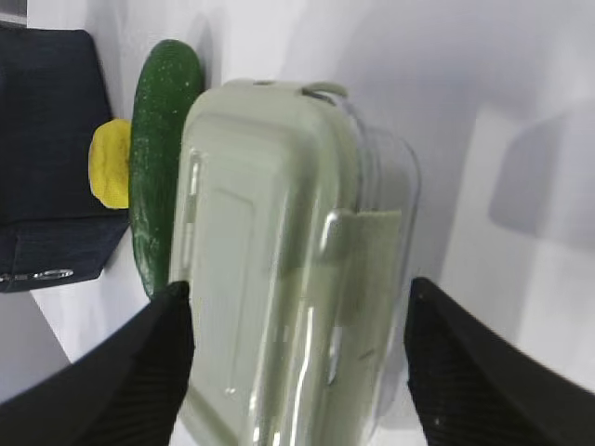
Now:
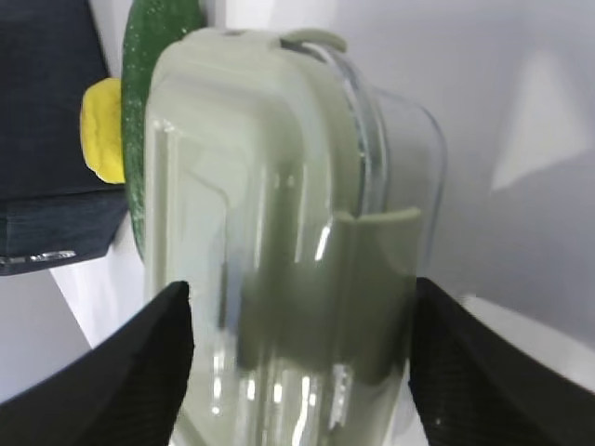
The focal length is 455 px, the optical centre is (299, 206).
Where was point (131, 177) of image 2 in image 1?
[135, 201]
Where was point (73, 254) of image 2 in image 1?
[72, 273]
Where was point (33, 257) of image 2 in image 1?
[35, 275]
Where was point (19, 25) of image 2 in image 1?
[35, 71]
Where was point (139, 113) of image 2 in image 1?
[146, 148]
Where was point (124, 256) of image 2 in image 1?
[115, 279]
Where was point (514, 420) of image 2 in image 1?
on the gripper
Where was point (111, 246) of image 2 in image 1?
[103, 269]
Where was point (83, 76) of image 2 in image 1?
[90, 118]
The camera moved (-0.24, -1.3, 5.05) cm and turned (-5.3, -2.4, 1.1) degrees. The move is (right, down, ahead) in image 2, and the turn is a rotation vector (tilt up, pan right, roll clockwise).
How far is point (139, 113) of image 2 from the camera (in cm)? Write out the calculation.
Same point in image 1: (146, 148)
Lens distortion: small
Without the rotation = (146, 148) rotated by (5.3, 2.4, -1.1) degrees = (163, 108)
Shift in x = 163 - 139 = 24 px
Pixels from centre = 163 - 299 = -136 px
Depth = (focal length * move right - pixels from centre * move ahead) / shift = (455 * (-0.24) - (-136) * 5.05) / 24 = (-109.2 - (-686.8)) / 24 = 577.6 / 24 = 24.1 cm
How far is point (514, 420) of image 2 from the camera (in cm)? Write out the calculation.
Same point in image 1: it moves with the camera, so can't triangulate
Estimated depth ≈ 6.4 cm
